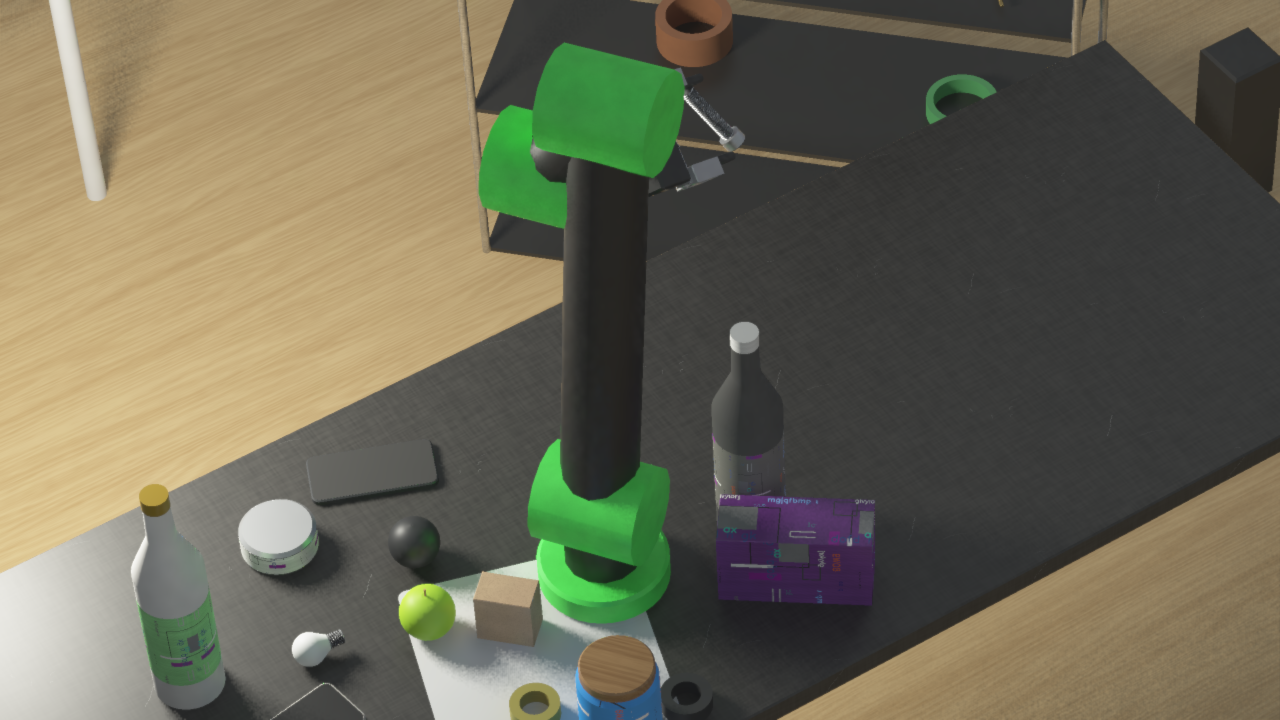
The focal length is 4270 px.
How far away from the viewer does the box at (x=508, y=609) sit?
451 centimeters

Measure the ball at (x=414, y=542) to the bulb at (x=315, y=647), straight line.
16 centimeters

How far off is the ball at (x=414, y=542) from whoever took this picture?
459 centimeters

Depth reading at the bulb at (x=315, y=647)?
452 centimeters

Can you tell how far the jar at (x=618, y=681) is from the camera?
436 centimeters

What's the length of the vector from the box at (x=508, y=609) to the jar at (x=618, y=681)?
20 centimeters

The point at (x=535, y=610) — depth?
453 centimeters

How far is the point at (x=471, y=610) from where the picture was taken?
459 centimeters

